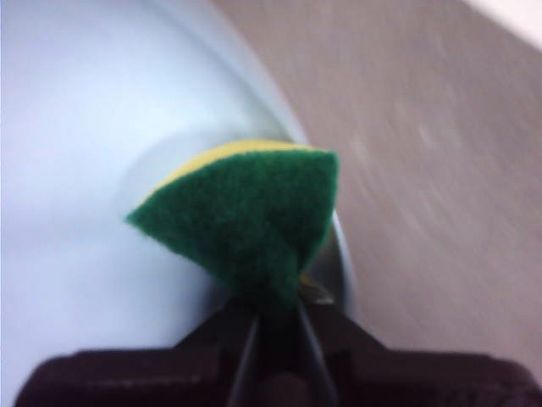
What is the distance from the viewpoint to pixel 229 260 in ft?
0.33

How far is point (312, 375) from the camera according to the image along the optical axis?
0.08 m

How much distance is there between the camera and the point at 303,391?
8.5 cm

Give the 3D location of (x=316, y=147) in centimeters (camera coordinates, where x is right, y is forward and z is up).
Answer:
(3.8, 37.4, 5.4)

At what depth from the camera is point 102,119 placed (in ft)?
0.76

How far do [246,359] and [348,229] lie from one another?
0.28 meters

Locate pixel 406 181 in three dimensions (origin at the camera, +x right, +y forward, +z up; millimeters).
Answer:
(130, 388, 22)

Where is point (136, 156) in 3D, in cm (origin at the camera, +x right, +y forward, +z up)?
(-8.6, 23.3, 2.8)

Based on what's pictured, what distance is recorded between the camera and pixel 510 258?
1.254 feet

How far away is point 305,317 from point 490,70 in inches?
21.54

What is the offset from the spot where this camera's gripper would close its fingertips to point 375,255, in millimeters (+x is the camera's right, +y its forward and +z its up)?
(87, 206, -21)

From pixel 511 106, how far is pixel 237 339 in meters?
0.54

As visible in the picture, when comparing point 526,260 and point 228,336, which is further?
point 526,260

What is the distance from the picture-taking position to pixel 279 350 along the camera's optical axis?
0.349 ft

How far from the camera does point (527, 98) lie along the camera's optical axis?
0.51m

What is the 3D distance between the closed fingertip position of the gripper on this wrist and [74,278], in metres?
0.14

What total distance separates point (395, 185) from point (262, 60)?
0.619 feet

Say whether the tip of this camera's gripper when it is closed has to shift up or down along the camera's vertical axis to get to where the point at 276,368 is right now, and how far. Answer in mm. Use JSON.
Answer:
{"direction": "down", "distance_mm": 20}

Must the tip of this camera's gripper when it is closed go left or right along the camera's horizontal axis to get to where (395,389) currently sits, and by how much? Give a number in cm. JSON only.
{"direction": "right", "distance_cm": 1.7}

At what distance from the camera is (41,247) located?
0.22 metres

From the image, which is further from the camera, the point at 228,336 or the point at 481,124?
the point at 481,124

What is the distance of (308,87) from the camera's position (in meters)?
0.41

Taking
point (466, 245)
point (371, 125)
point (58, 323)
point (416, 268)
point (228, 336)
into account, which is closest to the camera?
point (228, 336)

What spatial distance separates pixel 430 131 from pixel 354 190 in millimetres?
136

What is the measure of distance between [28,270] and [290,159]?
190mm

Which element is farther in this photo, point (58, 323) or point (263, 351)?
point (58, 323)

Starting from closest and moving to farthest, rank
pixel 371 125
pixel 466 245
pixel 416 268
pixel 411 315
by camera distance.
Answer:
1. pixel 411 315
2. pixel 416 268
3. pixel 466 245
4. pixel 371 125
